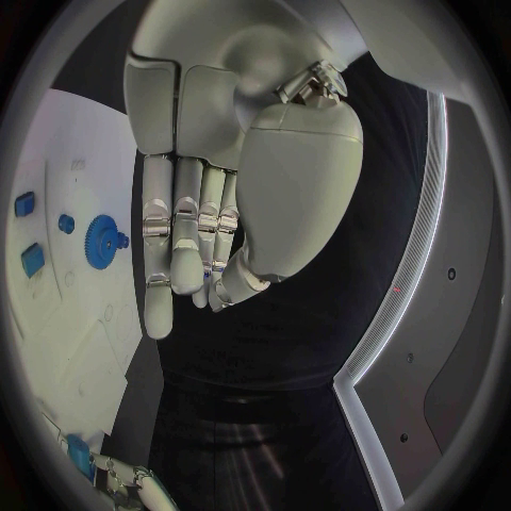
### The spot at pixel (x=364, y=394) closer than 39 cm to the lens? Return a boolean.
false

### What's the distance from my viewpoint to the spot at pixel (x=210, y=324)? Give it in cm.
71.0

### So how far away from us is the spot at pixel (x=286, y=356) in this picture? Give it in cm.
89.9

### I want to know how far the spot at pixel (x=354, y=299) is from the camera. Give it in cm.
87.8

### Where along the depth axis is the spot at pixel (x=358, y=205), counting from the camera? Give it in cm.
67.1

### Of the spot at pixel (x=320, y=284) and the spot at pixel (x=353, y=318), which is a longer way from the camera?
spot at pixel (x=353, y=318)

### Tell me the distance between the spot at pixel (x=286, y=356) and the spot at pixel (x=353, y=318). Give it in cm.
58.2

